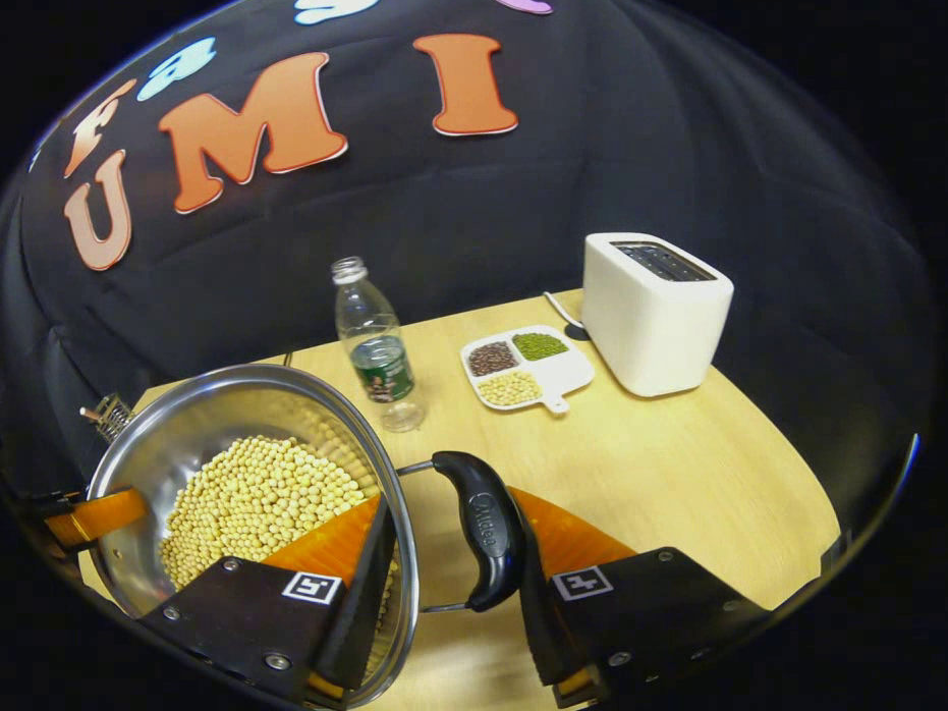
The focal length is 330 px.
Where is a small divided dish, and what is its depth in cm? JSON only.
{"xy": [564, 371], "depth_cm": 38.1}
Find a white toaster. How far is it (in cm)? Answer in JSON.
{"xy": [655, 310], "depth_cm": 26.3}
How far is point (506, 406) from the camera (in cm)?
35.0
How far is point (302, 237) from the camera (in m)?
0.499
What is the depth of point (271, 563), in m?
0.071
